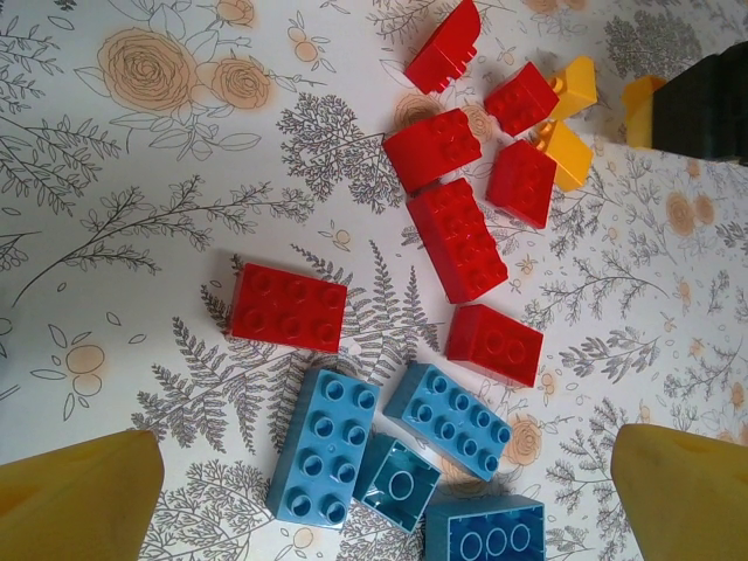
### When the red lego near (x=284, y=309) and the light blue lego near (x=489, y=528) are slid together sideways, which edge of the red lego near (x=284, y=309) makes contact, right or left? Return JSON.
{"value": "right"}

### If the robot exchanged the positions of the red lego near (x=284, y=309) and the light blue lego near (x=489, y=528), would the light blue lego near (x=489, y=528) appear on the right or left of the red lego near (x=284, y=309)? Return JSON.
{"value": "left"}

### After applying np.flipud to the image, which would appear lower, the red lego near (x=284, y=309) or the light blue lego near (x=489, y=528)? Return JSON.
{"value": "the red lego"}

